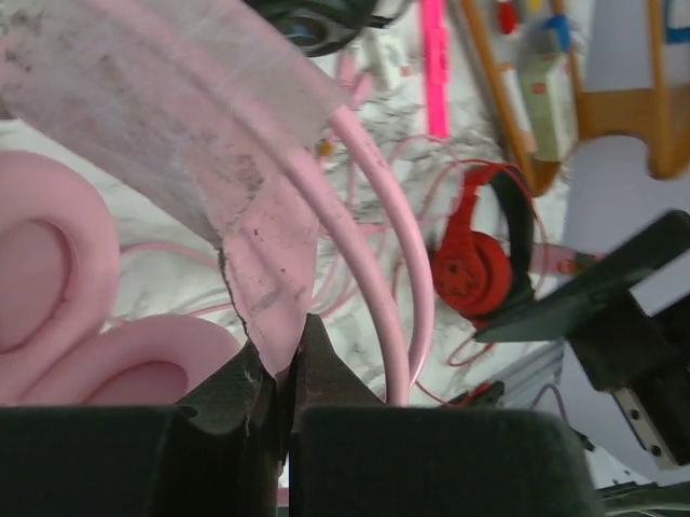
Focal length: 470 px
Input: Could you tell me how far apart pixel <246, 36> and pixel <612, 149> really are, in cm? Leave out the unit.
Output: 80
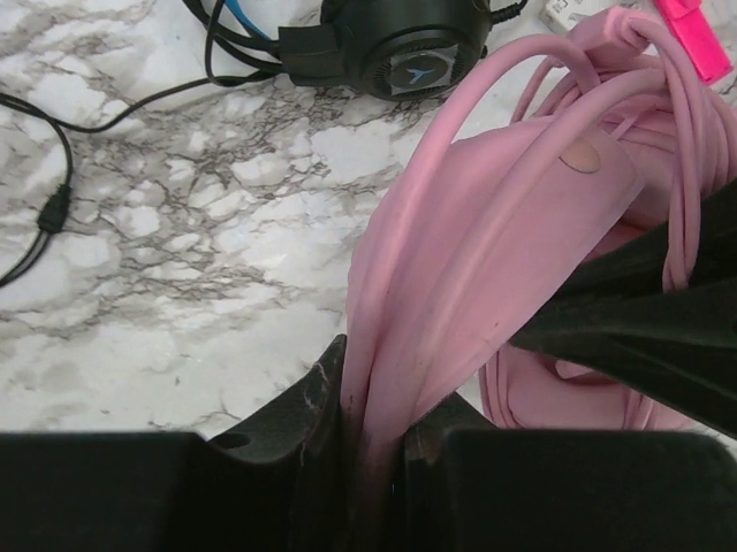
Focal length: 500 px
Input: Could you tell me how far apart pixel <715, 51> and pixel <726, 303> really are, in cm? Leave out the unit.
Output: 36
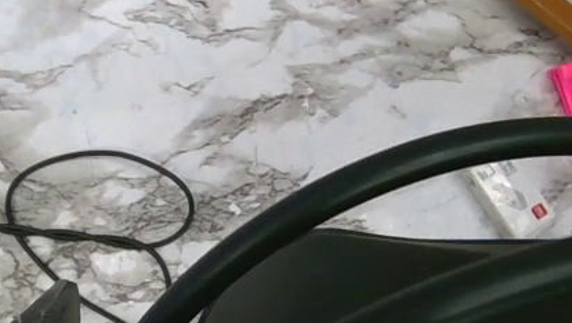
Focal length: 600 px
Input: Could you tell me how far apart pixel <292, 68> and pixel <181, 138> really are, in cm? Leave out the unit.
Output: 9
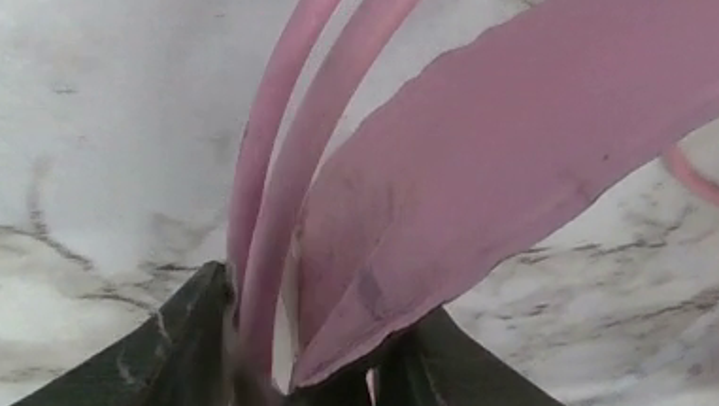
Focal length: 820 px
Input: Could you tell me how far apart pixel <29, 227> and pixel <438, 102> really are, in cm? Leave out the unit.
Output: 10
